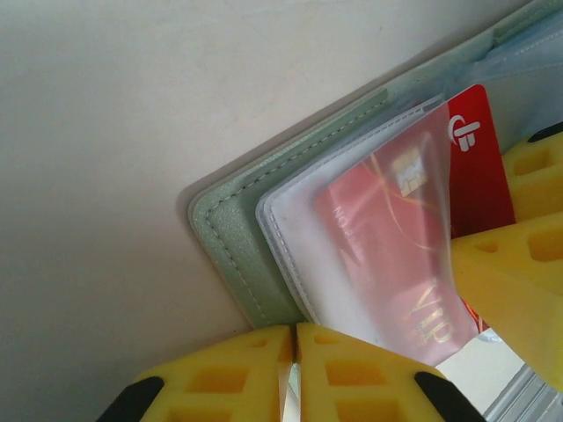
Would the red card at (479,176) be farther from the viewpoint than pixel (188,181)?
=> yes
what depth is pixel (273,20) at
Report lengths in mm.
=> 70 millimetres
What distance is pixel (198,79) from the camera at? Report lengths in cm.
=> 7 centimetres
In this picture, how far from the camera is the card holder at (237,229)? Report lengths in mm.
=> 77 millimetres
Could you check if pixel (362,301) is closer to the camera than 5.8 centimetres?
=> no
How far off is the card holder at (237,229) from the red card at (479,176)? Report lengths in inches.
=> 3 inches
